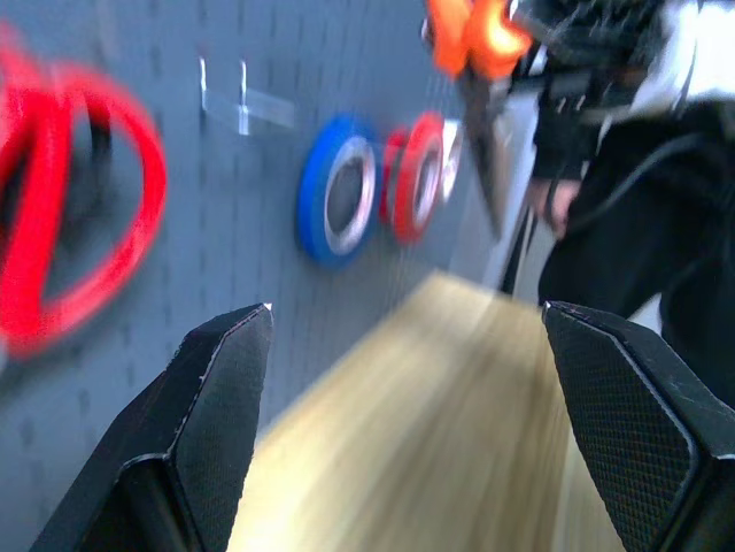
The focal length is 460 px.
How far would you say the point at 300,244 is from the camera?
0.341 metres

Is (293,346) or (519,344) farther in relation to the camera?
(519,344)

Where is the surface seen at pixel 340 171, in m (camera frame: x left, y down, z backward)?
(0.019, -0.079, -0.329)

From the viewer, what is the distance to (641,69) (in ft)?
0.718

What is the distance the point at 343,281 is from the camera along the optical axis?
1.446ft

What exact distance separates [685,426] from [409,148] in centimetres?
36.2

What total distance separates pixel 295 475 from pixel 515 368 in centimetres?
27.1

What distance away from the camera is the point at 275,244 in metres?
0.313

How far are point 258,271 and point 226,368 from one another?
0.777 ft

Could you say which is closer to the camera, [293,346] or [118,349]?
[118,349]

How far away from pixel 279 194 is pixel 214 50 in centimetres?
10.1

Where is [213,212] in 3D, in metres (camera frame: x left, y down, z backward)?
(0.085, -0.037, -0.249)

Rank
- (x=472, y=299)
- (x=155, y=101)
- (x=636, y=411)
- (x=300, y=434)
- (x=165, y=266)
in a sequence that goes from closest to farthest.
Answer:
(x=636, y=411) < (x=155, y=101) < (x=165, y=266) < (x=300, y=434) < (x=472, y=299)

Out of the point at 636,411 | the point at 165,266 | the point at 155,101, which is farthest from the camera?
the point at 165,266

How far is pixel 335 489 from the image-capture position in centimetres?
32.6

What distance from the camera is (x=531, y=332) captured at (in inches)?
22.29

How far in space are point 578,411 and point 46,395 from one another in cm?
21.3

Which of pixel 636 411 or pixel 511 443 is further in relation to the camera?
pixel 511 443

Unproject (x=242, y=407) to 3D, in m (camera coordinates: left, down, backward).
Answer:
(0.023, 0.024, -0.084)

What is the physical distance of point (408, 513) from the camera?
1.039ft

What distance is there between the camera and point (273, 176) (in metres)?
0.283

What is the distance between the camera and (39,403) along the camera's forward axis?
0.195m

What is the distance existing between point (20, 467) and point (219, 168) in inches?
6.58
